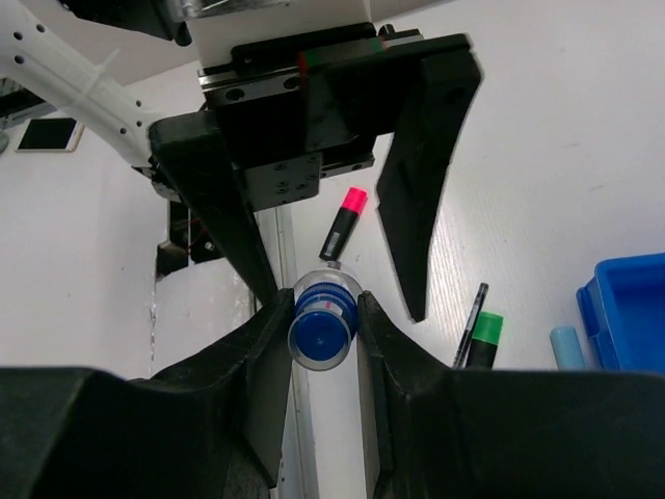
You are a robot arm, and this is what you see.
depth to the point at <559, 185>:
19.4 in
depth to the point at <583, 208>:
18.7 in
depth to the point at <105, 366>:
22.3 in
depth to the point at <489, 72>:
22.7 in
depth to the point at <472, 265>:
19.1 in
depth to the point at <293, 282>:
21.2 in
